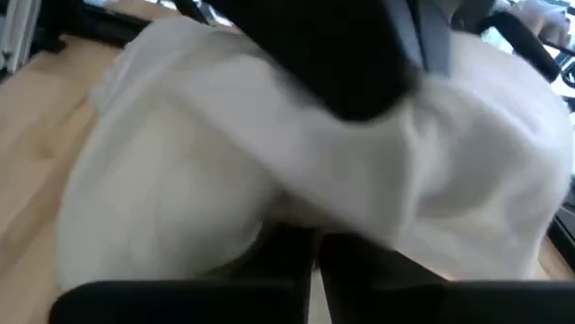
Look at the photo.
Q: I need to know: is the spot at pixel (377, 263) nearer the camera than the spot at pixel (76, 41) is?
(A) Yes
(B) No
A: (A)
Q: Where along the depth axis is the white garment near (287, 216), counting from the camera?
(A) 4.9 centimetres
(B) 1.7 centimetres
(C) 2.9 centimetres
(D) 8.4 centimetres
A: (D)
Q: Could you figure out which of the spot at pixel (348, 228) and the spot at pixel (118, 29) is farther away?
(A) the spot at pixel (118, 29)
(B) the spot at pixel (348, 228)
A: (A)
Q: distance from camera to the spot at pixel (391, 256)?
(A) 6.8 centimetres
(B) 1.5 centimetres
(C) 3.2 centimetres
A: (A)
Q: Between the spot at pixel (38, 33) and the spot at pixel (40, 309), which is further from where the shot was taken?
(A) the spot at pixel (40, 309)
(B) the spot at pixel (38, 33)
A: (B)
